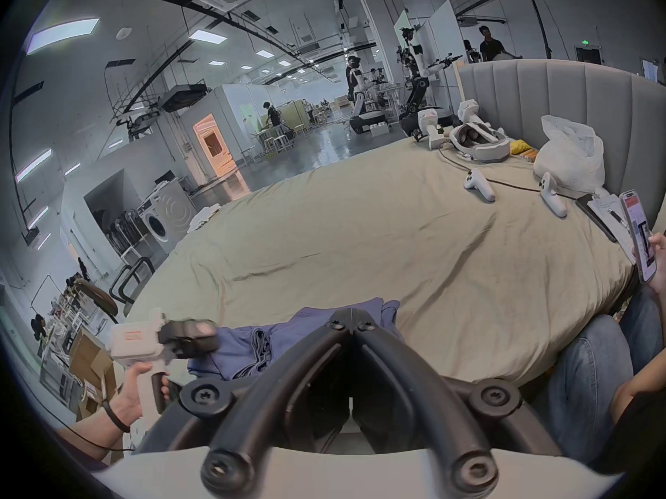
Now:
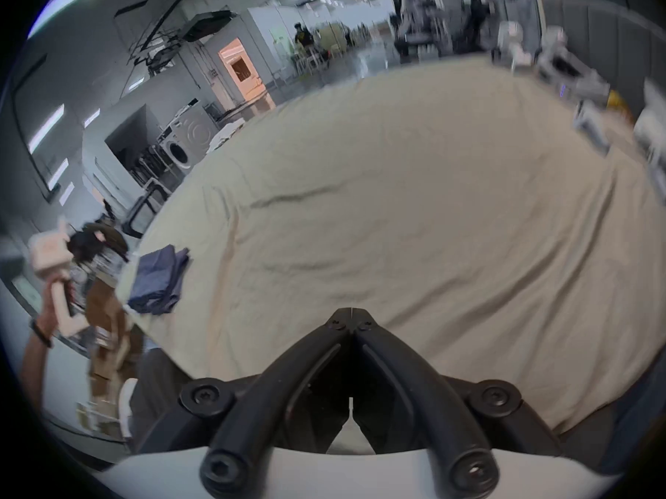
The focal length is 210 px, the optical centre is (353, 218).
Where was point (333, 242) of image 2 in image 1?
[286, 300]
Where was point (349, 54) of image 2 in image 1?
[312, 132]
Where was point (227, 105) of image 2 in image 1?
[200, 179]
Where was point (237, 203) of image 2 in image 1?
[222, 277]
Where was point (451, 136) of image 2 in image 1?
[364, 222]
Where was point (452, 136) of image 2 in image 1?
[364, 223]
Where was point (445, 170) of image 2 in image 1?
[355, 248]
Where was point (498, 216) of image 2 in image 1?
[382, 274]
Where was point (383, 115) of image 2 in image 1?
[323, 209]
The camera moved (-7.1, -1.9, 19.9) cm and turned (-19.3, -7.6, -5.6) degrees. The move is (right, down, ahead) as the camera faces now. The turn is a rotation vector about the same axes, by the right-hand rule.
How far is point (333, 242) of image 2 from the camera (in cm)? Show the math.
In image 1: (286, 300)
Lens distortion: too large to triangulate
Depth by eye ≈ 28.3 cm
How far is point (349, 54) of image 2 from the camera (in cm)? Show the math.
In image 1: (312, 132)
Lens distortion: too large to triangulate
Depth by eye ≈ 496.4 cm
